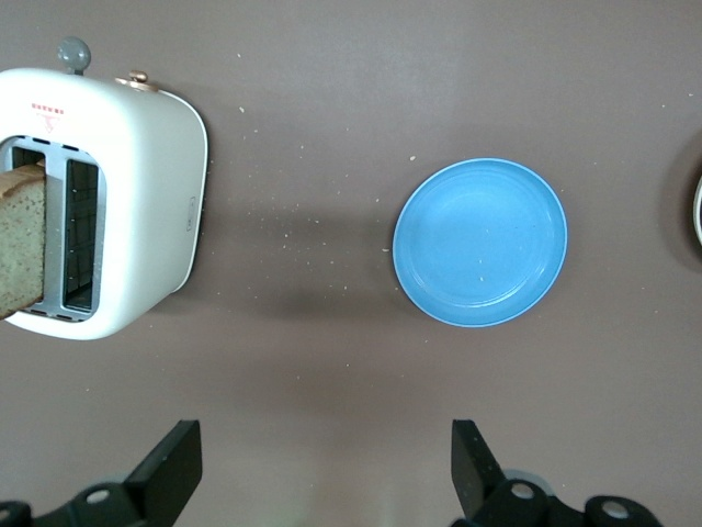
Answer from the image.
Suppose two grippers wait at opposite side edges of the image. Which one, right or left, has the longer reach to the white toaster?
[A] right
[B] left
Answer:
A
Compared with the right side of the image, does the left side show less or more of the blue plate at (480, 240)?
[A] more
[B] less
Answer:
B
